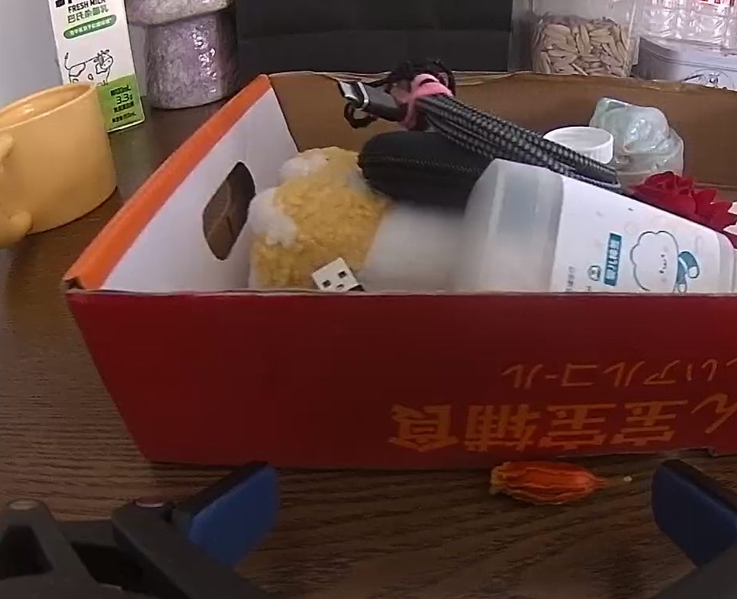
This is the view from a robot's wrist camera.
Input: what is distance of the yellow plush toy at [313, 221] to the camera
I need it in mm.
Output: Roughly 204 millimeters
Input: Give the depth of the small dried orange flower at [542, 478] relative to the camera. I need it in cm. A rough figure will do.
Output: Roughly 16 centimeters
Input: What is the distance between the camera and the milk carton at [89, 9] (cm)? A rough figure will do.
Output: Roughly 45 centimeters
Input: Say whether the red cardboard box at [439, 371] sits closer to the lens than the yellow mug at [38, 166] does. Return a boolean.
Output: True
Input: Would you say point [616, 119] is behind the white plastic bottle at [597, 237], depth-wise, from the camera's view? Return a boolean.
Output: True
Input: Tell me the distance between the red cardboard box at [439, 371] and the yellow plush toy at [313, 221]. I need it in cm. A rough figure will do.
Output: Roughly 8 centimeters
